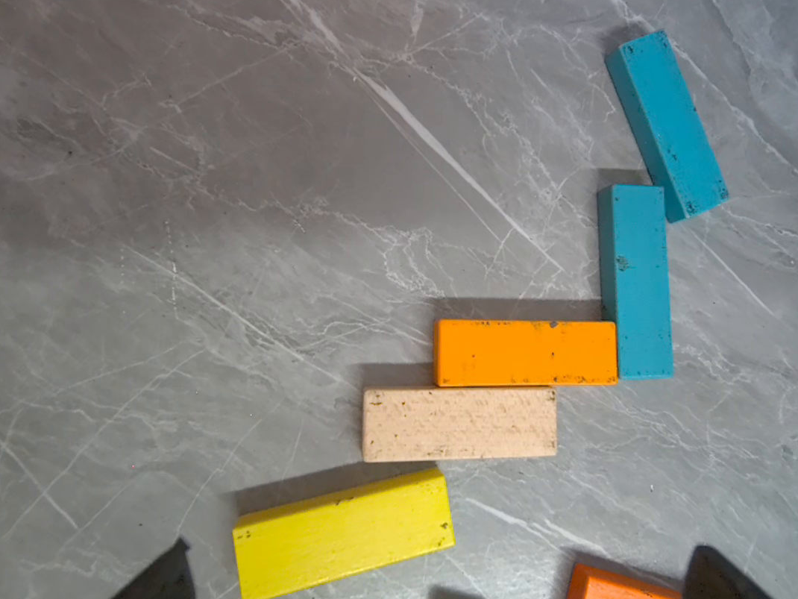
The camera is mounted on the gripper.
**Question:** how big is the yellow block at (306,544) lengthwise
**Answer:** 87mm

